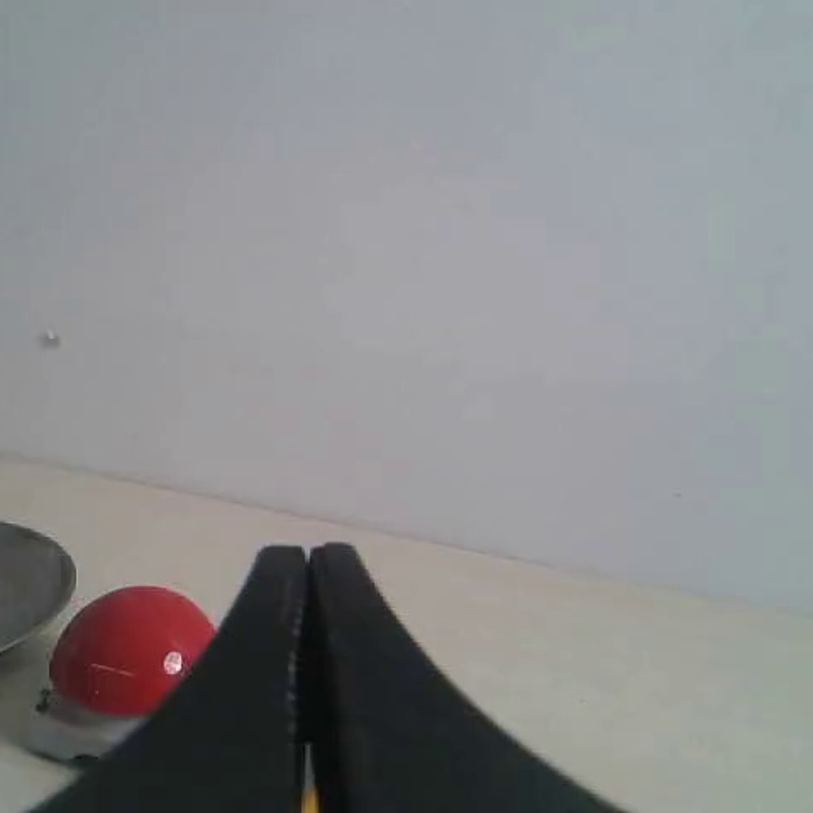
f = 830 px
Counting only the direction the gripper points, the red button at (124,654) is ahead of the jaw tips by 10 inches.
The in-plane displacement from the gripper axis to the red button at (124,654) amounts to 3 inches left and 8 inches down.
